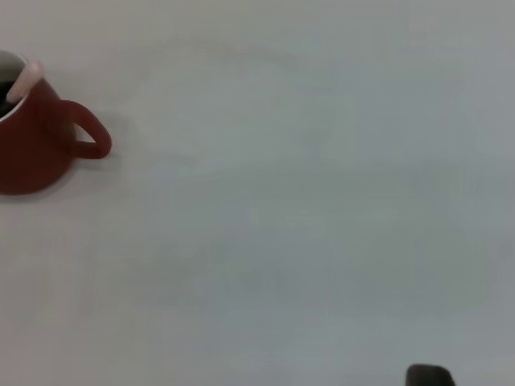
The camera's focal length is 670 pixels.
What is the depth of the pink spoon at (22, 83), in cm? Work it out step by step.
Physical size ≈ 3.6 cm
Opposite edges: (7, 100), (40, 64)
Apparent size = √((40 - 7)² + (100 - 64)²) = 49 px
Depth = focal length · physical size / apparent size = 670 · 3.6 / 49 = 49.2 cm
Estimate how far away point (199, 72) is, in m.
0.627
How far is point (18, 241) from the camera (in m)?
0.545
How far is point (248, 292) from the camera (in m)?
0.522
